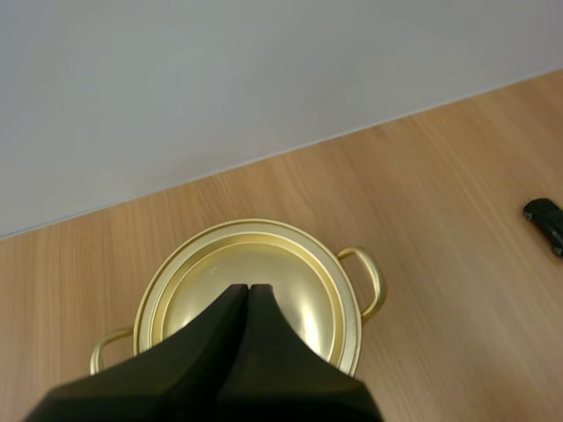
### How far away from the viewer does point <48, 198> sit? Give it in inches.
It's roughly 13.5 inches from the lens.

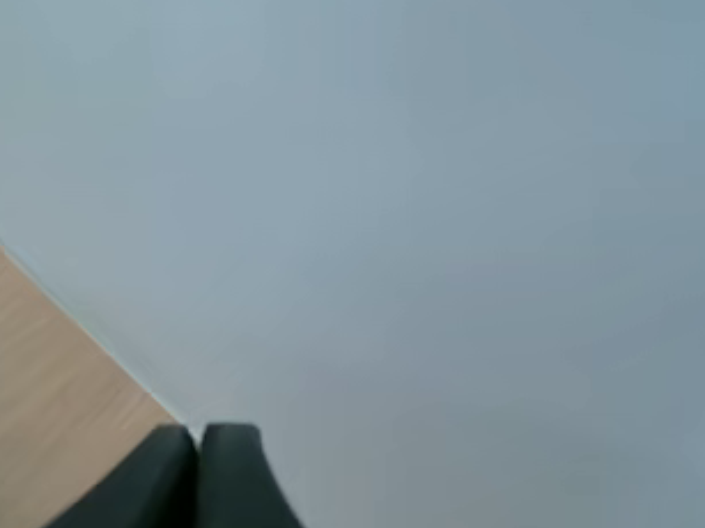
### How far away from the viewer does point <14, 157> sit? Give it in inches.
It's roughly 15.2 inches from the lens.

